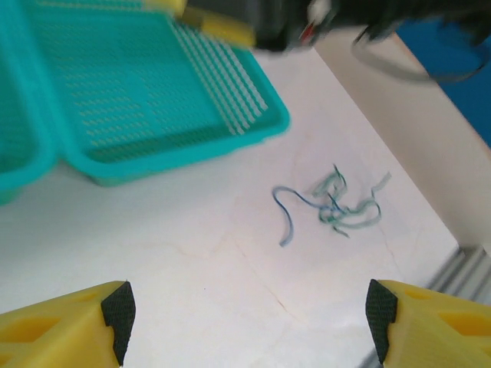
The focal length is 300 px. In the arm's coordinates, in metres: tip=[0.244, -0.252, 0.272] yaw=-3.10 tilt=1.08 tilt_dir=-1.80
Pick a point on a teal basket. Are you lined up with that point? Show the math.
Teal basket: pixel (176, 153)
Where the gripper would land if lowered straight down: (135, 349)
Error right in the image ≈ -0.005 m (as if seen from straight overhead; perspective puts the point's pixel right of the landing spot)
Error up in the image ≈ 0.157 m
Image right, in the arm's axes = (cos(yaw), sin(yaw)) = (cos(-3.10), sin(-3.10)) = (-0.999, -0.042)
Image up, in the arm's axes = (-sin(yaw), cos(yaw)) = (0.042, -0.999)
Move = error right × image right + error up × image up = -0.005 × (-0.999, -0.042) + 0.157 × (0.042, -0.999) = (0.012, -0.157) m
Goal = tip + move = (0.244, -0.252) + (0.012, -0.157) = (0.256, -0.409) m
Distance to move = √(0.012² + (-0.157)²) = 0.157 m
Lined up (within 0.02 m)? 0.157 ≥ 0.02, so no
